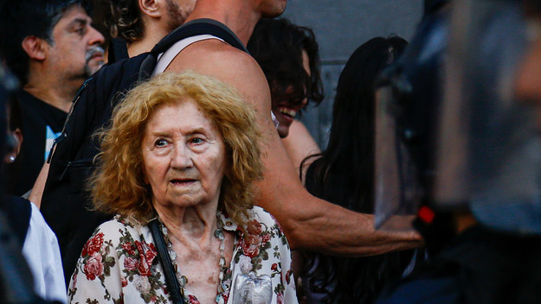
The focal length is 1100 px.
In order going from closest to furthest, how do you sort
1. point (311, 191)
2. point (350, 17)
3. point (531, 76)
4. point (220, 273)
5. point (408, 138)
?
point (531, 76) < point (408, 138) < point (220, 273) < point (311, 191) < point (350, 17)

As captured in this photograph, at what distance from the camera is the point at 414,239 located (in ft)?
11.4

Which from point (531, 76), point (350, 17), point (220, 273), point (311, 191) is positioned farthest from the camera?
point (350, 17)

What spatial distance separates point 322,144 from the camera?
682 cm

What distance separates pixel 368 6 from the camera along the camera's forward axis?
6892mm

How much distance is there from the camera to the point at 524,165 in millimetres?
1446

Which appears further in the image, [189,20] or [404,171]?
[189,20]

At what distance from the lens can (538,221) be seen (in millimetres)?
1536

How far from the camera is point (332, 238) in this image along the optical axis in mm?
3513

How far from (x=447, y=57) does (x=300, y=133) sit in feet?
10.5

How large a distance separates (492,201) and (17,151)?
11.4 feet

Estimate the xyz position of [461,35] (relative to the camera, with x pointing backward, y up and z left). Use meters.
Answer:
(-1.49, 0.16, -0.26)

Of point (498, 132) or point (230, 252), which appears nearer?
point (498, 132)

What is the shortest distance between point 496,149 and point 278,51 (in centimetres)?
328

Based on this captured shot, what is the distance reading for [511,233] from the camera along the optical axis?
1.57 m

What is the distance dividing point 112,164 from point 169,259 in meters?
0.38

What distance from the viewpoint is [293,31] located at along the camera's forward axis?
482 cm

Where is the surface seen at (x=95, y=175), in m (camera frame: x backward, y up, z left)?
(-3.52, -0.08, 0.56)

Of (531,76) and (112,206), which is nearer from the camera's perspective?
(531,76)

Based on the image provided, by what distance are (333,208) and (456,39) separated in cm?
206

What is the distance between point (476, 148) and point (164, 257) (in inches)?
73.7

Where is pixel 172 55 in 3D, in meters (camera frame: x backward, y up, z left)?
(-3.52, 0.31, 0.31)

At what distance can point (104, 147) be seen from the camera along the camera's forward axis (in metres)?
3.51
